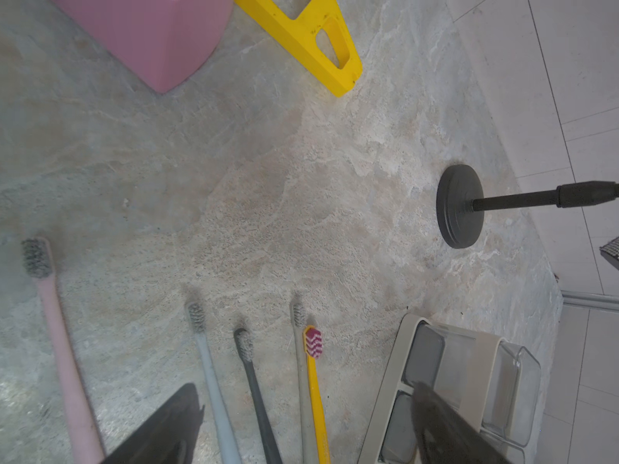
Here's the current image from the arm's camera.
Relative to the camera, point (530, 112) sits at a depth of 0.456 meters.
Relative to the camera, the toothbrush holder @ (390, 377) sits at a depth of 0.278 meters.
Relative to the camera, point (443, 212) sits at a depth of 0.347 meters.
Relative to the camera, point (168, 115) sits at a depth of 0.170 meters.
